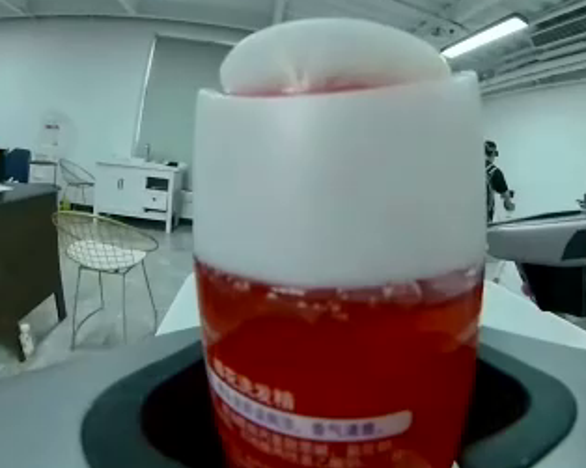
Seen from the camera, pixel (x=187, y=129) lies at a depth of 11.4 feet.
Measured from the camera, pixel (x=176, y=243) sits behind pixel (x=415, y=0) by 3.2 feet.
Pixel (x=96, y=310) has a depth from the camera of 5.3 feet.
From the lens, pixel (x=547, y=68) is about 6.2 feet away.
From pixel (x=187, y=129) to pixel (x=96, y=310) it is 8.6 feet.
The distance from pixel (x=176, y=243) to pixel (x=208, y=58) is 8.0 feet.
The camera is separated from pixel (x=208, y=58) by 10.8 feet.
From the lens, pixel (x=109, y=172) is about 9.7 feet away.
